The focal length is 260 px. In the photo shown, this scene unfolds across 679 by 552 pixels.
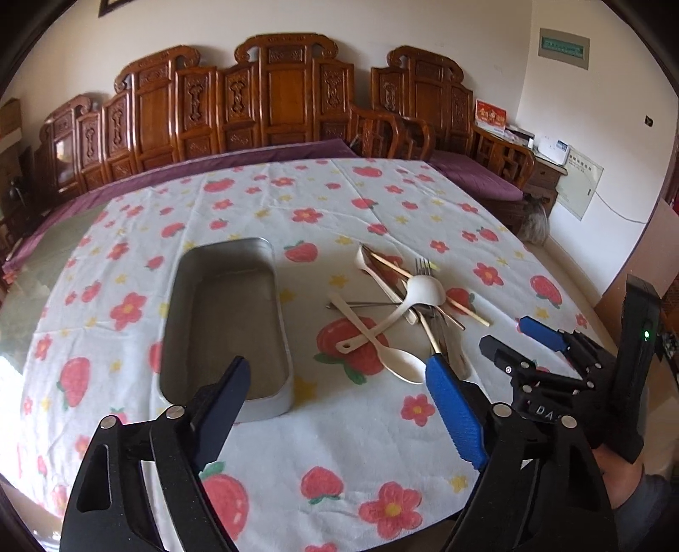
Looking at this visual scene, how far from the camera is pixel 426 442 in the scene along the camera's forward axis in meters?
0.21

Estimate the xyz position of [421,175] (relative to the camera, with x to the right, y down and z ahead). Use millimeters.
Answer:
(235, -323, 670)

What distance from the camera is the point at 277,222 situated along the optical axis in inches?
17.36

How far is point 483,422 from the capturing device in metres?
0.07

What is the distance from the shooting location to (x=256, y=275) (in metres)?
0.34

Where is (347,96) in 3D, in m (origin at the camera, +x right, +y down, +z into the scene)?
(0.045, -1.000, 1.087)

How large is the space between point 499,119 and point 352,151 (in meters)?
1.18

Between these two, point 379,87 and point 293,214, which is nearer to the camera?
point 293,214

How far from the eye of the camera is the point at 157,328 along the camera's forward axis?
0.888ft

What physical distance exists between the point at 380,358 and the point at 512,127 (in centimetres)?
196.5

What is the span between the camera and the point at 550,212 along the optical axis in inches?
53.19

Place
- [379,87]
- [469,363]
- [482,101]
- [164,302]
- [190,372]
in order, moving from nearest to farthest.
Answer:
[190,372], [469,363], [164,302], [379,87], [482,101]

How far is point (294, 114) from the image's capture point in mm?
1088

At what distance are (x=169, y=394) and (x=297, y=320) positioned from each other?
166mm

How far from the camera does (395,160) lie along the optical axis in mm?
743

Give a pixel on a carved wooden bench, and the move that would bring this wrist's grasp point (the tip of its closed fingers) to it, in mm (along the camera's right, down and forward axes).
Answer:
(280, 98), offset (-290, -982, 892)

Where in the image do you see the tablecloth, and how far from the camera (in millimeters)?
(348,429), 216 millimeters

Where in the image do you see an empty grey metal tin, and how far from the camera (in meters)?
(225, 323), 0.286 meters

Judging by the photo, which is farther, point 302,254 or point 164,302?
point 302,254

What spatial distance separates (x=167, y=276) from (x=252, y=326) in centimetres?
17.7
